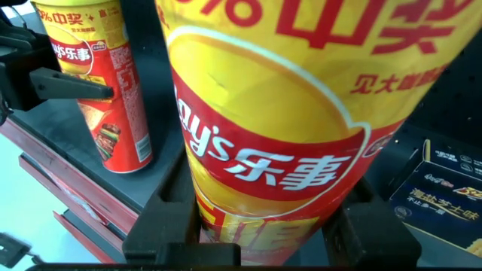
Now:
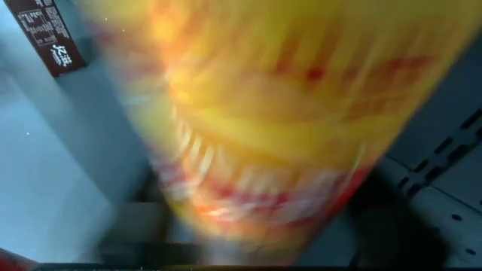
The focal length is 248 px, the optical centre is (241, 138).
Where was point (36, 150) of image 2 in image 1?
hidden
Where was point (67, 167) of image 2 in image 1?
hidden
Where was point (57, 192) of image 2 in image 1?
hidden
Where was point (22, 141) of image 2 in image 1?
hidden
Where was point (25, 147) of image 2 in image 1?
hidden
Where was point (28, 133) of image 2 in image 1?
hidden
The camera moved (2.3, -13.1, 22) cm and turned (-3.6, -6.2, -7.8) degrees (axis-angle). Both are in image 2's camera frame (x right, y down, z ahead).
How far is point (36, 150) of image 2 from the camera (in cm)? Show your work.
Same point in image 1: hidden, so can't triangulate
Depth: about 27.0 cm
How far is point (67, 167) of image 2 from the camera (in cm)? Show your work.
Same point in image 1: hidden, so can't triangulate
Depth: about 25.8 cm
